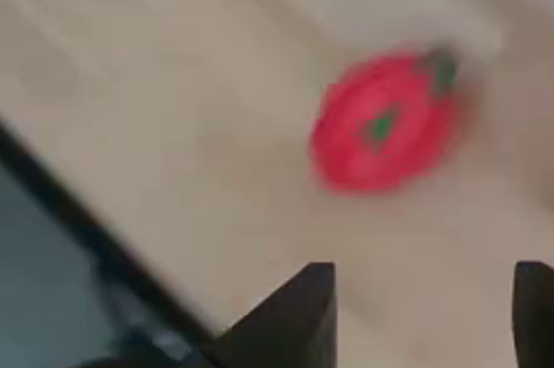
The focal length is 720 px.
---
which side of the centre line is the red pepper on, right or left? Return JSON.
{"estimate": "right"}
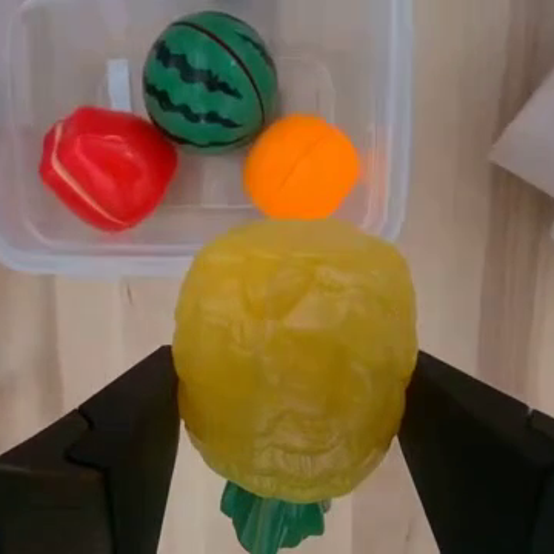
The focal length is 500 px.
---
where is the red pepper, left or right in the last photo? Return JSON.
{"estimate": "left"}
